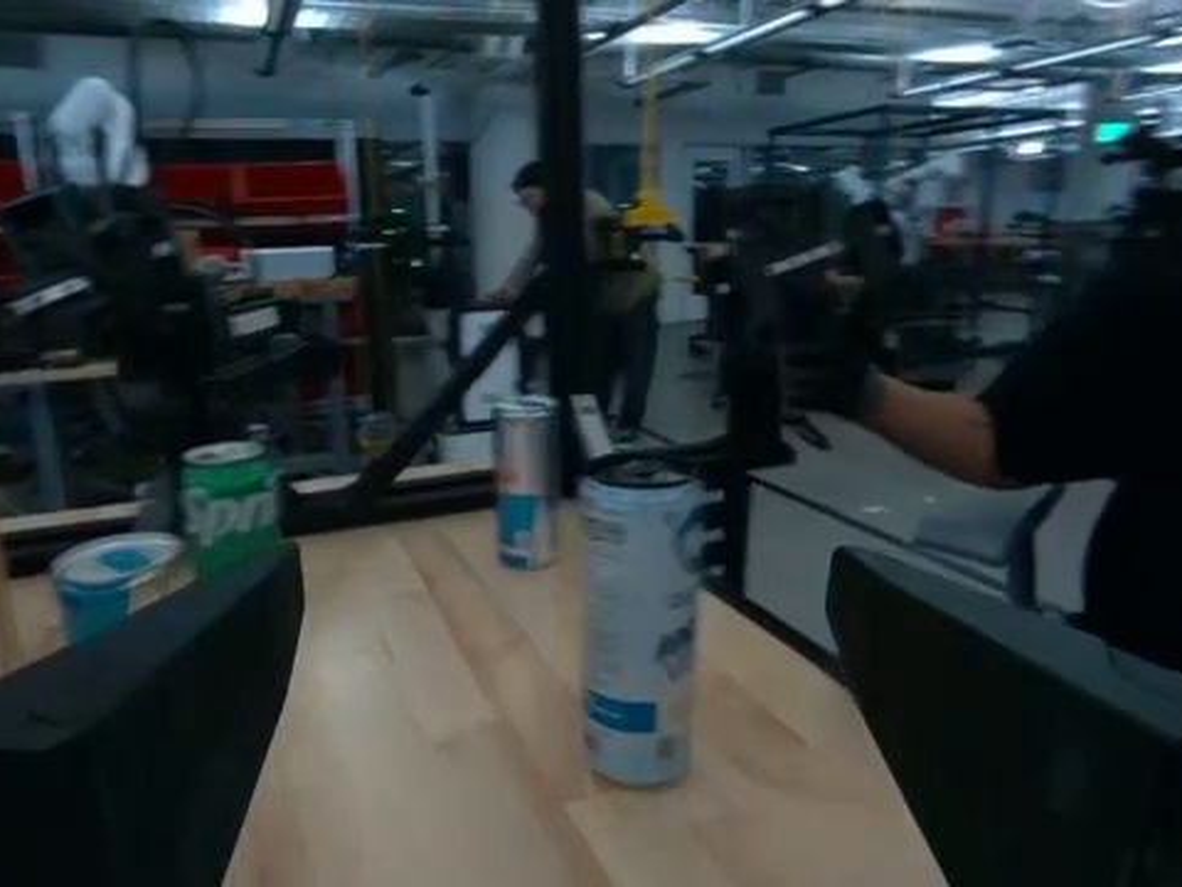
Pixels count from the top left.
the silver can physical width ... 52 mm
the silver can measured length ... 160 mm
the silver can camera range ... 369 mm
